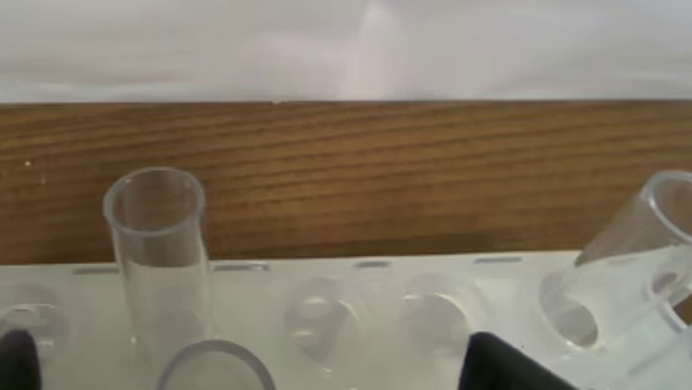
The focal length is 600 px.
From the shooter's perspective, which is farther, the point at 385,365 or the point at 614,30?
the point at 614,30

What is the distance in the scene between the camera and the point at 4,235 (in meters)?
0.224

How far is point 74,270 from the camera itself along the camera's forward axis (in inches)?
5.03

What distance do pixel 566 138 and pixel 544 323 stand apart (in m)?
0.200

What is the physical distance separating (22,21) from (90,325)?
0.173 metres

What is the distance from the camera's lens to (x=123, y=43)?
252 mm

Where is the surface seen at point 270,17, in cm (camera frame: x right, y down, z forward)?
(-3.4, -7.9, 25.7)

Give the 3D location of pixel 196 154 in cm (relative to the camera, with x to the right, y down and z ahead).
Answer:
(-6.9, -1.9, 26.6)

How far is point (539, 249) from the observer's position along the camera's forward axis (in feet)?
0.910

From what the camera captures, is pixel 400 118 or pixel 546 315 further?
pixel 400 118

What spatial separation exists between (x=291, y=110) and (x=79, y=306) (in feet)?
0.616

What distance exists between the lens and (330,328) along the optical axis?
13.3cm

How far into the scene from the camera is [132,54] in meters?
0.257

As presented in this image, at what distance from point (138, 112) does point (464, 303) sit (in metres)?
0.193

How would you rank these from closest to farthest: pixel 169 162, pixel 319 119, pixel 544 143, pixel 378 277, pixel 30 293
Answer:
1. pixel 30 293
2. pixel 378 277
3. pixel 169 162
4. pixel 319 119
5. pixel 544 143

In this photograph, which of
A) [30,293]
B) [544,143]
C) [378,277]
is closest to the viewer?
[30,293]

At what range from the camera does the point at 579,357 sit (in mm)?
142

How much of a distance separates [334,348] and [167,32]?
0.178 meters

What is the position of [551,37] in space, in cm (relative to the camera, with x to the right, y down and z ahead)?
(9.8, -7.7, 30.2)

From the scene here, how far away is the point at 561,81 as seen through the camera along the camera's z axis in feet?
1.082

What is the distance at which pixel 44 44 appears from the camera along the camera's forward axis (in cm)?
24.4

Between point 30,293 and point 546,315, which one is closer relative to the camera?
point 30,293

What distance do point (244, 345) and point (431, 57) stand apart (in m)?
0.205
